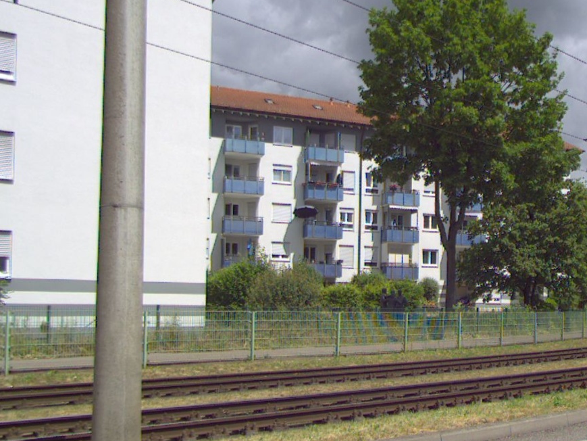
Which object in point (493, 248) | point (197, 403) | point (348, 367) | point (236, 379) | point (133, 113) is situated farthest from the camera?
point (493, 248)

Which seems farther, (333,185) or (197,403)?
(333,185)

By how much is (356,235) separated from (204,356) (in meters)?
36.4

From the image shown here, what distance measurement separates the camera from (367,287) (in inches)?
1429

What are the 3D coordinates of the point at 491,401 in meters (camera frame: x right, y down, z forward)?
(2.52, 2.20, 8.09)

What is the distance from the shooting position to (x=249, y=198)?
4933 cm

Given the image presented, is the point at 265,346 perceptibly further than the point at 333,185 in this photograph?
No

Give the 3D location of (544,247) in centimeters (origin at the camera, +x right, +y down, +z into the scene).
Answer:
(1287, 128, 3278)

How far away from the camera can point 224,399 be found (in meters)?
9.17

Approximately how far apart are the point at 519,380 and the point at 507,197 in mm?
24210

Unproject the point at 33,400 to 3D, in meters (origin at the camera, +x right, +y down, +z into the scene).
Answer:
(-3.56, 2.40, 9.54)

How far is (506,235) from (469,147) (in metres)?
7.37

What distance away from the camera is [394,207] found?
173 ft

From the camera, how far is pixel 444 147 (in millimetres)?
25224

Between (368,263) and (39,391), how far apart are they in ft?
138

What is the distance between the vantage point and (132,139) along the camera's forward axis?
569cm

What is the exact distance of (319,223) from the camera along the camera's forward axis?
48.6m

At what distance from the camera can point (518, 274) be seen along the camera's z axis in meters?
32.0

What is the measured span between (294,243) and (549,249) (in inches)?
845

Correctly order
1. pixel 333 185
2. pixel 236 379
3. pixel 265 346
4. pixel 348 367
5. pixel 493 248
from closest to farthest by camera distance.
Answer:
pixel 236 379 → pixel 348 367 → pixel 265 346 → pixel 493 248 → pixel 333 185

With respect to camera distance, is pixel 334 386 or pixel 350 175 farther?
pixel 350 175

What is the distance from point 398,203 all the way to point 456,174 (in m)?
28.1

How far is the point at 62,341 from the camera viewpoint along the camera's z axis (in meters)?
15.7
